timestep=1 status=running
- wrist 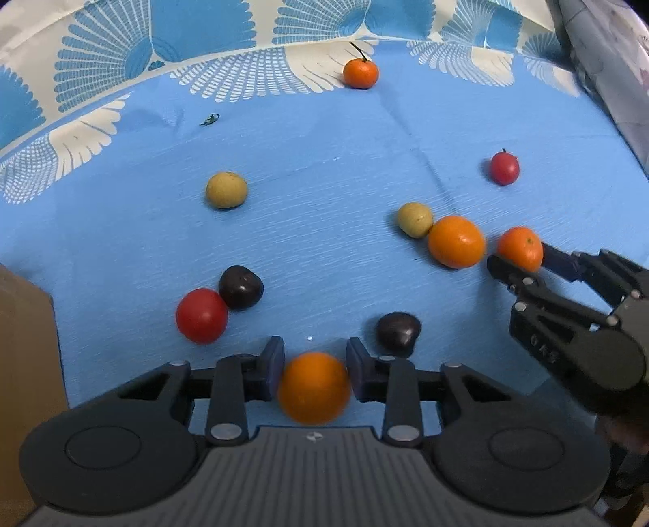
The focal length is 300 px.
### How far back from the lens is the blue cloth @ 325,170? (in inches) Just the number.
8.8

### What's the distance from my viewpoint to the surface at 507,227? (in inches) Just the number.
8.4

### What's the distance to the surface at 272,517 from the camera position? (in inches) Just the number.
1.5

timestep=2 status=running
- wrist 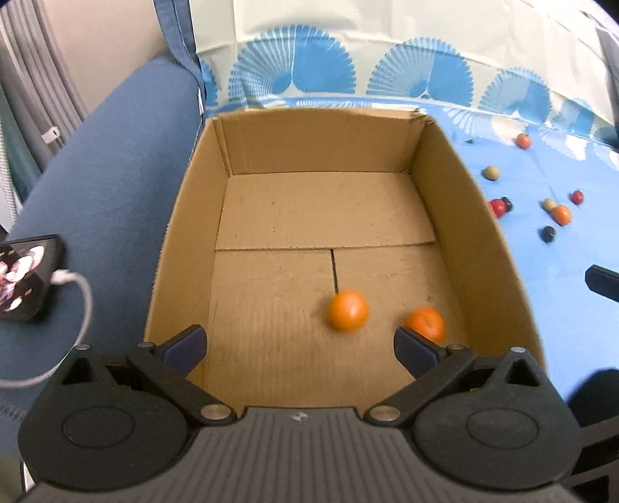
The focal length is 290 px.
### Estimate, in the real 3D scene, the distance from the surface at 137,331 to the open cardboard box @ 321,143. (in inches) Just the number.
12.1

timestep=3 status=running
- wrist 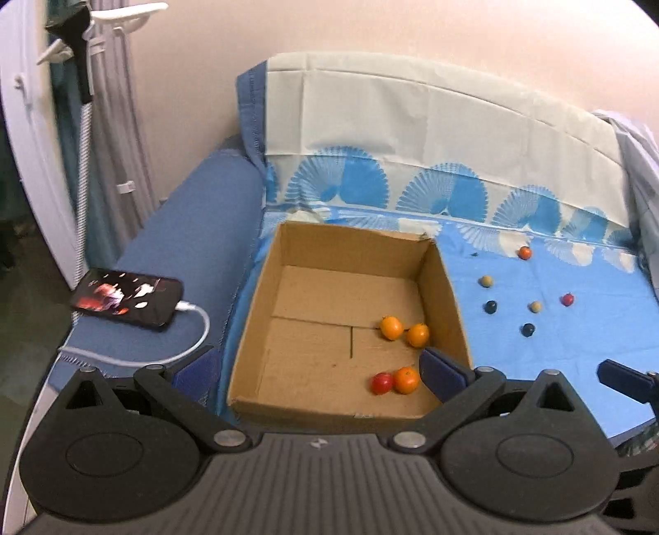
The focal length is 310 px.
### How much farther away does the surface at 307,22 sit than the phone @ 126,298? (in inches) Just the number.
12.2

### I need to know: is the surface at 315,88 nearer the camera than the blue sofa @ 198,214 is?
No

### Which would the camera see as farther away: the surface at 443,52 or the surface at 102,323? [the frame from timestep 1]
surface at 443,52

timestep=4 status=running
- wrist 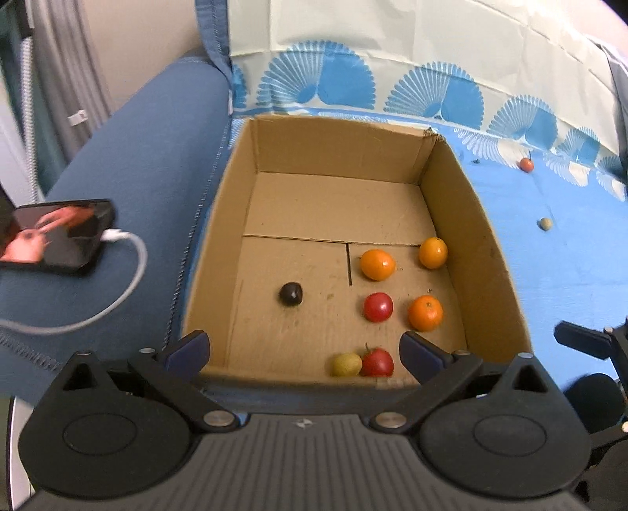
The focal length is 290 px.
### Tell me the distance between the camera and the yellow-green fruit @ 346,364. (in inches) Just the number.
10.1

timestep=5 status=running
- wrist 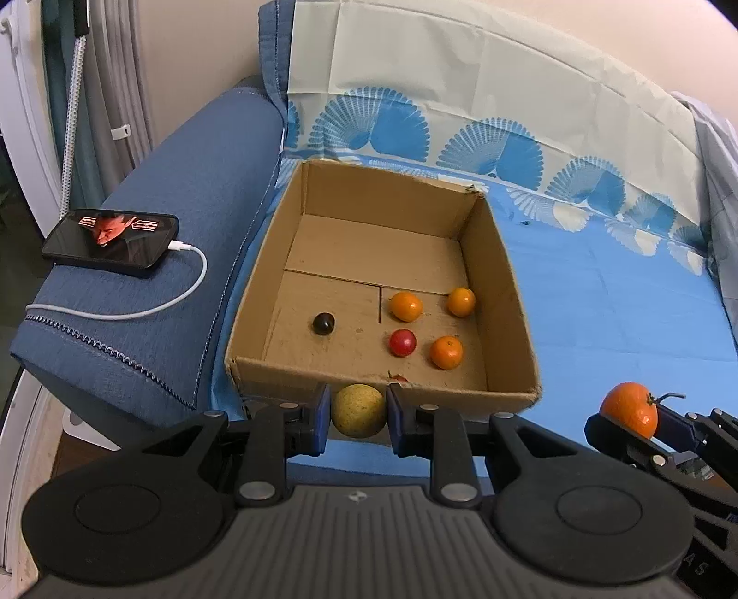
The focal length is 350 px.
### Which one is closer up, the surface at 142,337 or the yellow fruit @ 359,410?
yellow fruit @ 359,410

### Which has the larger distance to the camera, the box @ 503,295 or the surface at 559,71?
surface at 559,71

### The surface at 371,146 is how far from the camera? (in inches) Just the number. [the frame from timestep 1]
9.4

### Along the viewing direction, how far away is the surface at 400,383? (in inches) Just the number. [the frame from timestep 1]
3.3

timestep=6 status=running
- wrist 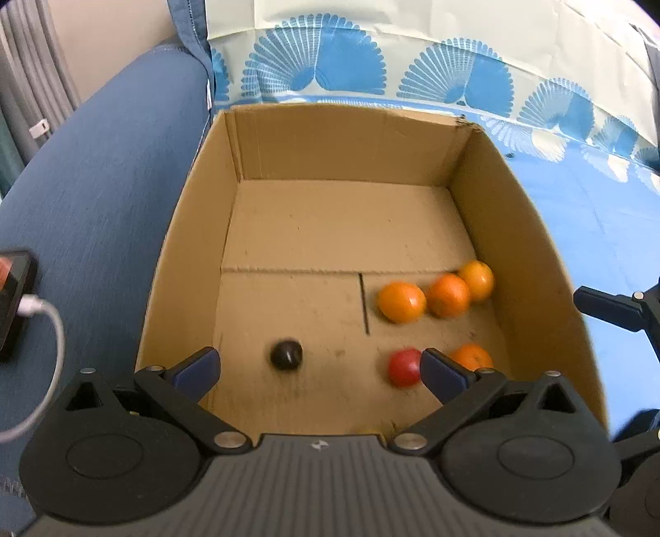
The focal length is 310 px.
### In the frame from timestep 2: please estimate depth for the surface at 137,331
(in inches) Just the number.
9.2

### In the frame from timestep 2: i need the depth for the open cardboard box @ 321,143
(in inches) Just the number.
13.9

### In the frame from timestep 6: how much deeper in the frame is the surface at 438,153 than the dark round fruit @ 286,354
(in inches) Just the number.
3.7

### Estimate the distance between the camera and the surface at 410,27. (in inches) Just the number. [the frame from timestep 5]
20.3

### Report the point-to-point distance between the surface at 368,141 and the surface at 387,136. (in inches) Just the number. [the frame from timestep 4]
1.1

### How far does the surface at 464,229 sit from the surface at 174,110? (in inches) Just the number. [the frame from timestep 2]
17.1

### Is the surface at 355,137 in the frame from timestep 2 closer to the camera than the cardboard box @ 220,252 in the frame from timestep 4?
No

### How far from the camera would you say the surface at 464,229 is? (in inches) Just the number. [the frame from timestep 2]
10.4

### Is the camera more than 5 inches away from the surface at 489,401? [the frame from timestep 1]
No

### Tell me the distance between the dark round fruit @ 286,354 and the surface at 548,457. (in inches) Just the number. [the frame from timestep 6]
7.7

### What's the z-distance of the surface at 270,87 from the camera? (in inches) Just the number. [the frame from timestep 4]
21.2

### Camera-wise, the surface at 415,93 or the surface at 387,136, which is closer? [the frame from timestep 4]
surface at 387,136

